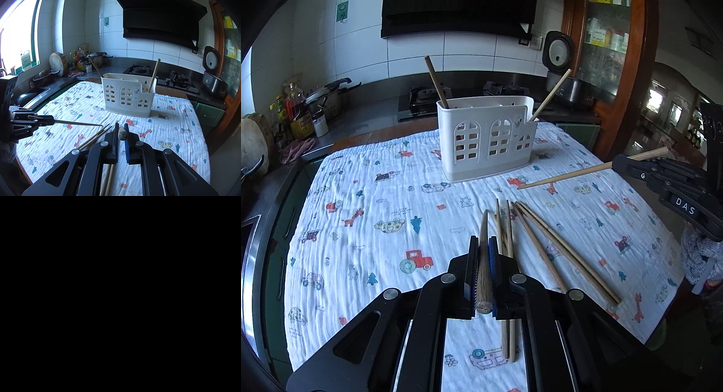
Query: depth check: the cloth seen at (361, 241) beyond the spot at pixel (474, 337)? (Y/N)
Result: Y
Query: Please report the distance between the lens and the spot at pixel (342, 186). In metres, please. Number only.
Result: 0.319
Query: The spot at pixel (585, 262) is how far from the cloth seen at (361, 241) in metres? Number only.
Result: 0.337
